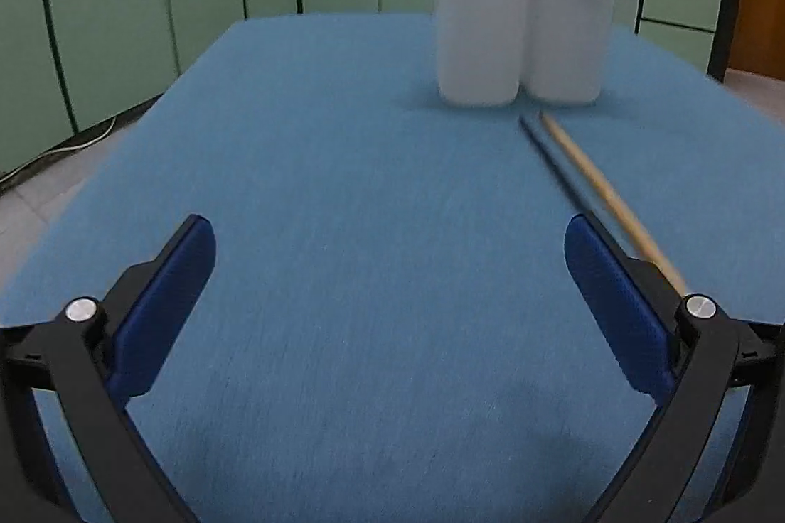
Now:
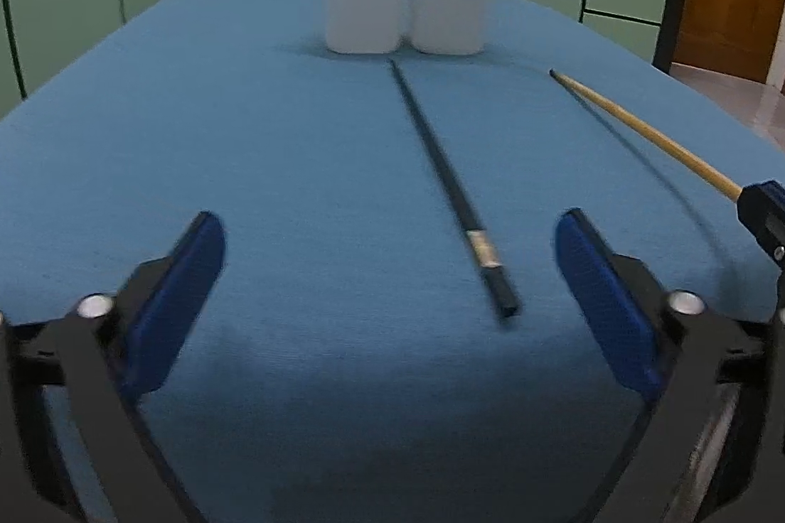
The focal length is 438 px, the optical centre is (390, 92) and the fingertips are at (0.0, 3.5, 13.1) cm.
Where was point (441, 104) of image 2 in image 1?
[588, 173]
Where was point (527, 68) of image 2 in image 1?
[655, 122]
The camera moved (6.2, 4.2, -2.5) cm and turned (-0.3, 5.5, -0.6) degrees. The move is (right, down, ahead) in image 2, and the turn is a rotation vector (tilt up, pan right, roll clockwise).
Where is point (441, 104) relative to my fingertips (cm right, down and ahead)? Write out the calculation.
Match in image 1: (588, 173)
Lens distortion: too large to triangulate
Depth by eye ~ 28.4 cm
Right of the camera = (x - centre x) * depth / focal length = (441 - 390) * 28.4 / 438 = 3.3 cm
Down from the camera = (y - centre y) * depth / focal length = (104 - 92) * 28.4 / 438 = 0.8 cm
From the fingertips = (right, down, depth) - fingertips = (3.3, 0.8, 28.4) - (0.0, 3.5, 13.1) = (3.3, -2.7, 15.3) cm
Between the fingers? no
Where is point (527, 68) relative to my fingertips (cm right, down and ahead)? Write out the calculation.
Match in image 1: (655, 122)
Lens distortion: too large to triangulate
Depth by eye ~ 36.1 cm
Right of the camera ~ 11.8 cm
Down from the camera ~ -2.0 cm
From the fingertips = (right, down, depth) - fingertips = (11.8, -2.0, 36.1) - (0.0, 3.5, 13.1) = (11.8, -5.5, 23.0) cm
Between the fingers? no
